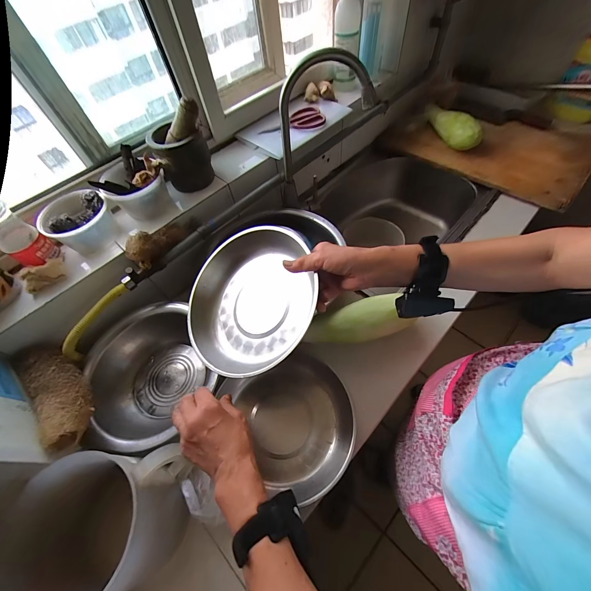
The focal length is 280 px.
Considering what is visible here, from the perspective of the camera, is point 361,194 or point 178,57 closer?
point 178,57

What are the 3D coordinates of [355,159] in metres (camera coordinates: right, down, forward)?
(0.191, -0.428, 0.879)

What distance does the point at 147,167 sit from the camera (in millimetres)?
523

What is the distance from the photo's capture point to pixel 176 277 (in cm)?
65.5

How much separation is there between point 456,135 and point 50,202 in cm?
97.7

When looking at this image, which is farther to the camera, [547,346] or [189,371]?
[189,371]

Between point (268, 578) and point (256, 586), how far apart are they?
0.048 feet

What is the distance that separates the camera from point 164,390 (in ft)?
1.823

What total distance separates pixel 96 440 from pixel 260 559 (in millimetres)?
329

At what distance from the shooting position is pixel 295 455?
474 millimetres

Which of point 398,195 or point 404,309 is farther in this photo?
point 398,195

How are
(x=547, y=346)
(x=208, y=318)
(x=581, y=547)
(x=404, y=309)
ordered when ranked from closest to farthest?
(x=581, y=547) → (x=547, y=346) → (x=404, y=309) → (x=208, y=318)

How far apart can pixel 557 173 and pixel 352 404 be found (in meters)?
0.828

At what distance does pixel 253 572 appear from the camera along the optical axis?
255 mm

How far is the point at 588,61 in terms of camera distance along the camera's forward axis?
75.8 cm

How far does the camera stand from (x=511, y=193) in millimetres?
742

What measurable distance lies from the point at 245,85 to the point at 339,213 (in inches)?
18.74

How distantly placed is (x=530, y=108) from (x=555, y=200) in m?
0.380

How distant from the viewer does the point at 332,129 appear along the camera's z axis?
2.266 ft

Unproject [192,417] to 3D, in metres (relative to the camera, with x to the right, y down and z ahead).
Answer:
(-0.129, 0.155, 0.350)

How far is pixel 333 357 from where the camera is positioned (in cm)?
54.2

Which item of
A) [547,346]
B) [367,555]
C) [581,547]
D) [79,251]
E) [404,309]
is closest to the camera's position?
[581,547]

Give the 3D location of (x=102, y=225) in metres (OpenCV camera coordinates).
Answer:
(-0.346, -0.125, 0.510)
